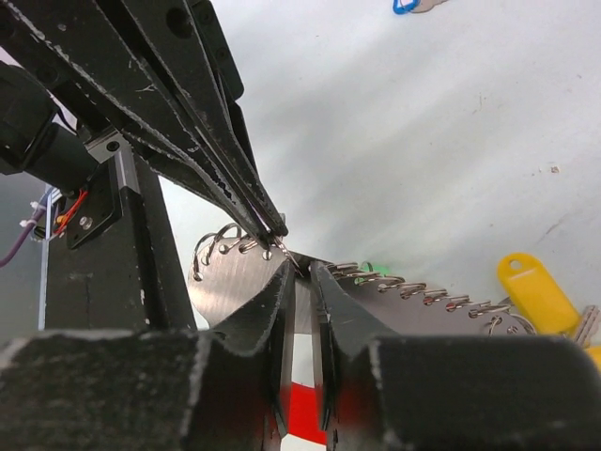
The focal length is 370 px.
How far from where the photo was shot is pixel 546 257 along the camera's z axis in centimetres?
18.7

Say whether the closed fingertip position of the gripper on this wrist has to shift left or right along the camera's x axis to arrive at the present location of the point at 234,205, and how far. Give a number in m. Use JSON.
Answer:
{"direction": "left", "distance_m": 0.025}

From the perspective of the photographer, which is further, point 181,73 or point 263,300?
point 181,73

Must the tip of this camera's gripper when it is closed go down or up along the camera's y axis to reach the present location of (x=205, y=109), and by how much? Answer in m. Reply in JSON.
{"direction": "up", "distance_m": 0.058}

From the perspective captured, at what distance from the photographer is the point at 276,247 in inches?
5.96

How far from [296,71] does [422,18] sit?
12.0cm

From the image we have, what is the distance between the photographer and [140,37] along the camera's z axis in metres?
0.119

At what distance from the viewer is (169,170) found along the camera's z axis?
6.67 inches

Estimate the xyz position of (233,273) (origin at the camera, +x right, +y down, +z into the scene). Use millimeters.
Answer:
(-31, 20, 160)

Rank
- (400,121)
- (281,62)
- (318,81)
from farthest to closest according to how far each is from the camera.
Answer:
(281,62), (318,81), (400,121)

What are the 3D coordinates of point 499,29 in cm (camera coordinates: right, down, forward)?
(14.3, -14.6, 26.7)

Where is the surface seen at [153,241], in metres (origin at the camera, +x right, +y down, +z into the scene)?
(-0.148, 0.014, 0.359)

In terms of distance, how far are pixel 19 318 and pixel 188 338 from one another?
1.525ft

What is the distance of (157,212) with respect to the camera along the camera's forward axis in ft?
1.242

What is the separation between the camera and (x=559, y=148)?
0.209 metres

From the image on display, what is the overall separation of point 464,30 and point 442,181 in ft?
0.452

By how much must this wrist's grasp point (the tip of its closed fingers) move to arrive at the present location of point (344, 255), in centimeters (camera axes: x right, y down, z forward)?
(2.7, 0.1, 9.2)

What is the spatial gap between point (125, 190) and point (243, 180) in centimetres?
31.5

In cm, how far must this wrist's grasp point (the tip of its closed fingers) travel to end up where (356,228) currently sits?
10.5

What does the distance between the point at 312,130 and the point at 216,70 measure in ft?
0.542

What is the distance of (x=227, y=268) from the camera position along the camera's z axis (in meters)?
0.160

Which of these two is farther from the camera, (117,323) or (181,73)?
(117,323)

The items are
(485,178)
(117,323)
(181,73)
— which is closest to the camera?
(181,73)

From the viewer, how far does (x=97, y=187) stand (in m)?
0.406

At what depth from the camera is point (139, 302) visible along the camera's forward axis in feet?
1.013

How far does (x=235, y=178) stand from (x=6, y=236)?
0.493 m
